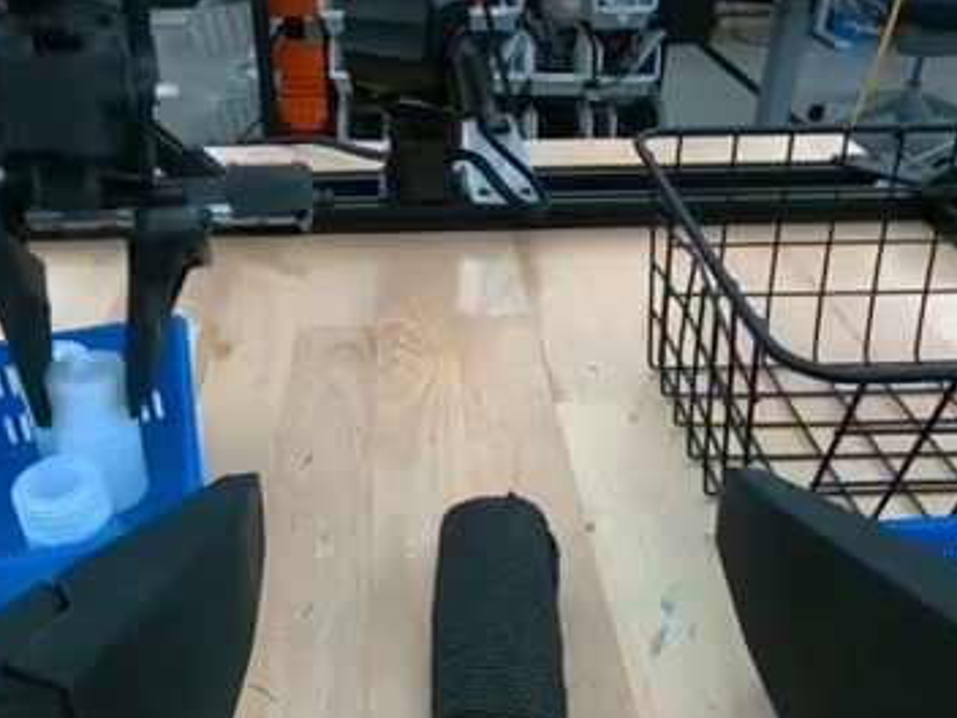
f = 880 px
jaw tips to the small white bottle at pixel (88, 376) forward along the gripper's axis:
217 mm
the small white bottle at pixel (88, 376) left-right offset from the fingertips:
left: 133 mm
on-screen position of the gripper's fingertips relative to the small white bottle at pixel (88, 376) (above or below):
below
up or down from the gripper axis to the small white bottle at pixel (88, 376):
down
